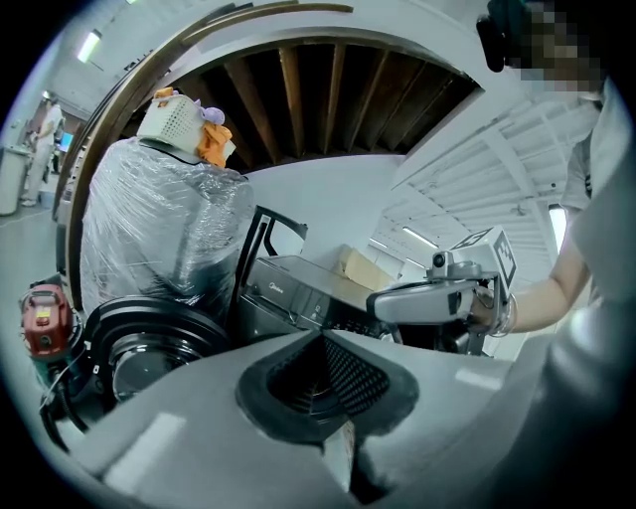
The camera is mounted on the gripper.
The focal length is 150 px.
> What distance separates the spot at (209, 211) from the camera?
The depth is 36.0 centimeters.
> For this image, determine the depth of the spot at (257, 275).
About 44.7 centimeters from the camera.
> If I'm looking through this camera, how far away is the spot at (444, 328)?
11.5 centimeters from the camera.
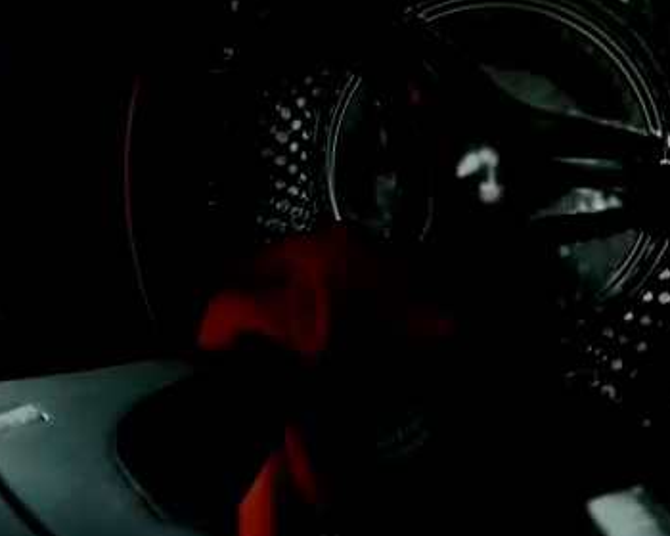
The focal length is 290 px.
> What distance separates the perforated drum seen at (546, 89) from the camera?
The depth is 26.3 centimeters.
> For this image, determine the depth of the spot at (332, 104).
About 40.9 centimeters from the camera.
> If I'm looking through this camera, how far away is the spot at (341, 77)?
37.9 centimeters from the camera.
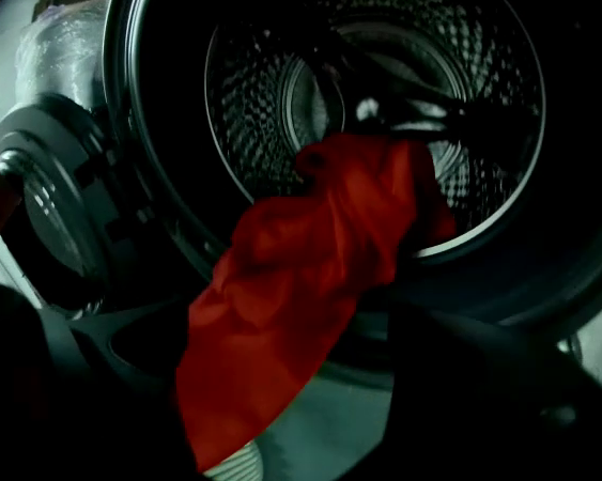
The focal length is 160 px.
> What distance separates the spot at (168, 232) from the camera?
The depth is 18.4 centimeters.
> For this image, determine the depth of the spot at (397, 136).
About 35.6 centimeters from the camera.
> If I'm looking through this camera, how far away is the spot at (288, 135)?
46.7 centimeters from the camera.
